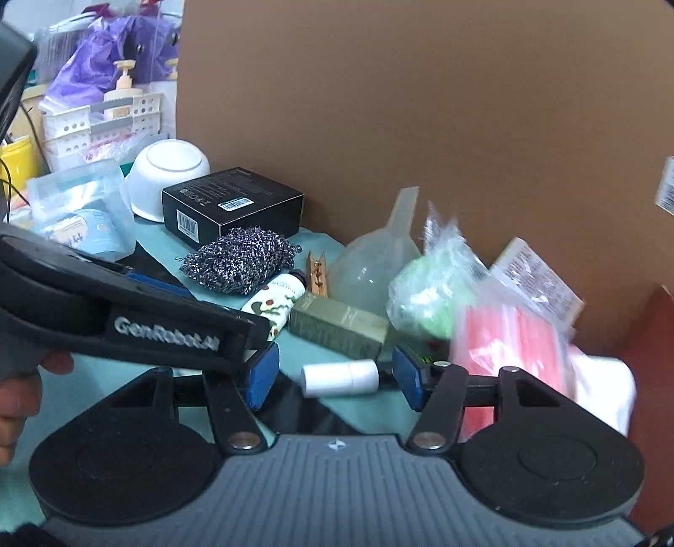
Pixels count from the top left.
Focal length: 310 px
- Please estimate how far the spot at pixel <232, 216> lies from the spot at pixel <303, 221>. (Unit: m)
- 0.097 m
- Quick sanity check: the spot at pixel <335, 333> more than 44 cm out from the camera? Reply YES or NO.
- NO
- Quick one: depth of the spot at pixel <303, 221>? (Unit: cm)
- 31.7 cm
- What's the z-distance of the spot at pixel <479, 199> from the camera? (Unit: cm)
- 21.0 cm
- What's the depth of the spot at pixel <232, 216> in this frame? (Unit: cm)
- 23.3 cm
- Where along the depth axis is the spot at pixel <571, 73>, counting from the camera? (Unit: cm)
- 12.8 cm
